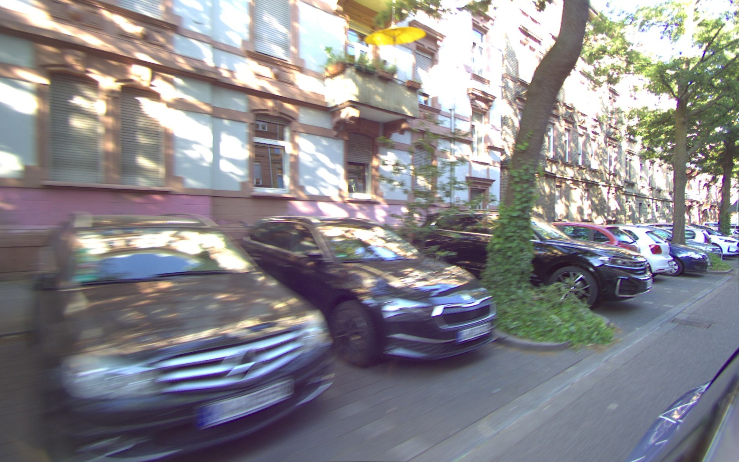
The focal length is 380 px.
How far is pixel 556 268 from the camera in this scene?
7086mm

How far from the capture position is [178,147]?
913 cm

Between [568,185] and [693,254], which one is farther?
[568,185]

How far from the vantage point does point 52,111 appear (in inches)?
304

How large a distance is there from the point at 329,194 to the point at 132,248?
7.02m

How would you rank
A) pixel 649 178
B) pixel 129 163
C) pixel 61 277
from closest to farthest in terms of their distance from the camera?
pixel 61 277 → pixel 129 163 → pixel 649 178

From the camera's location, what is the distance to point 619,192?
29768mm

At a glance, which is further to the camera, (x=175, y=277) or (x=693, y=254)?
(x=693, y=254)

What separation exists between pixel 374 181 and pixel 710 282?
32.4 ft

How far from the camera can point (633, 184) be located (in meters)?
32.5

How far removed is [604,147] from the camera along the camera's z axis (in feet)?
90.8

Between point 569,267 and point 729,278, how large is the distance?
813 centimetres

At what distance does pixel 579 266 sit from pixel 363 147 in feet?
27.2

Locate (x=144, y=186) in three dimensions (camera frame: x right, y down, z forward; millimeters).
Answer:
(-4932, -864, 8542)

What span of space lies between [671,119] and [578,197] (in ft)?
31.8

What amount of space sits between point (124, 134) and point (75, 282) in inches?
276

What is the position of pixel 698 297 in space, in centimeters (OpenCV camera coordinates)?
(698, 143, 798)

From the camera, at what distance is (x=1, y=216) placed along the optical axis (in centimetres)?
713

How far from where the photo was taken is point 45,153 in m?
7.53

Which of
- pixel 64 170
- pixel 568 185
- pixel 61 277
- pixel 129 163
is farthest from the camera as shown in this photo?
pixel 568 185

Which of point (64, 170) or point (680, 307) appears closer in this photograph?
point (680, 307)

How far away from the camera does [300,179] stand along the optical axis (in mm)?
11486

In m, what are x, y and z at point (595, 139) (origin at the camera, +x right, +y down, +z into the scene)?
(16.49, -5.95, 27.30)
